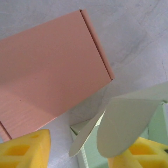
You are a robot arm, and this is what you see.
### In which direction and by how much should the end effector translate sideways to align with the closed pink box at (x=36, y=66)? Use centimetres.
4.4 cm left

### Looking at the wrist feed, should the fingers be moved up or down to point at the closed pink box at (x=36, y=66)?
up

### Approach-axis distance from fingertips to the closed pink box at (x=36, y=66), please. Use centimetres.
7.7 cm

